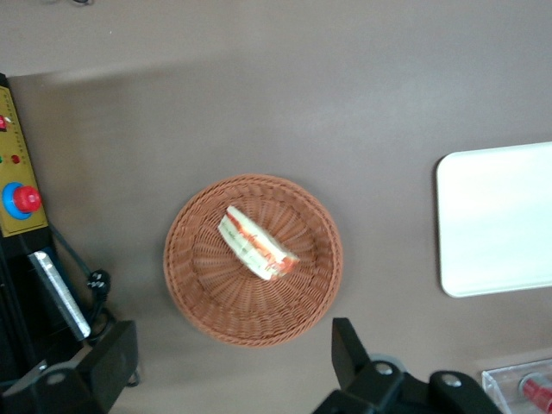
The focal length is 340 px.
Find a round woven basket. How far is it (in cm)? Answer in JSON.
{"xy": [242, 310], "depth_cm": 60.7}
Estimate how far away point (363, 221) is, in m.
0.606
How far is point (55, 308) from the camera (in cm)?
54.6
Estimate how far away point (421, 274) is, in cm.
62.2
